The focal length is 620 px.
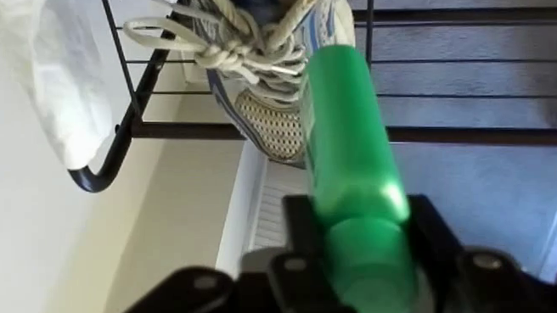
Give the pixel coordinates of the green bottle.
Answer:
(352,133)

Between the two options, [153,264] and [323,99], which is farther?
[153,264]

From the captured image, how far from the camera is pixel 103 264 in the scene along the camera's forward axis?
1220mm

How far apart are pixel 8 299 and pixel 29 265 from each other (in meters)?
0.069

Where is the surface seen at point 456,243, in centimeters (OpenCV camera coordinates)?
(4.0, 1.9, 14.2)

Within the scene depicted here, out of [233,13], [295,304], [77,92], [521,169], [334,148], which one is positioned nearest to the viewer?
[295,304]

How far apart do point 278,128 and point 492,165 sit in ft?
5.270

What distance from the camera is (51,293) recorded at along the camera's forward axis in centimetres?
102.3

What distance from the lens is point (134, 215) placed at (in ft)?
4.455

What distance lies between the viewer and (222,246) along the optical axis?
1.309 metres

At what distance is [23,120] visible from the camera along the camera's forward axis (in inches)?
35.87

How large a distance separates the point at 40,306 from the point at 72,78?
2.342 feet

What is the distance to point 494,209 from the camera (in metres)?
1.967

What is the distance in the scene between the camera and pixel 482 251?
0.133 meters

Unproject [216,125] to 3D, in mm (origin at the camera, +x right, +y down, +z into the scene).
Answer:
(-51, -26, 509)

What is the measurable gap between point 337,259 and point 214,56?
0.652 feet

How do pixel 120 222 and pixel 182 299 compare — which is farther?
pixel 120 222

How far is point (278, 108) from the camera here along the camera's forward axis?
1.357ft
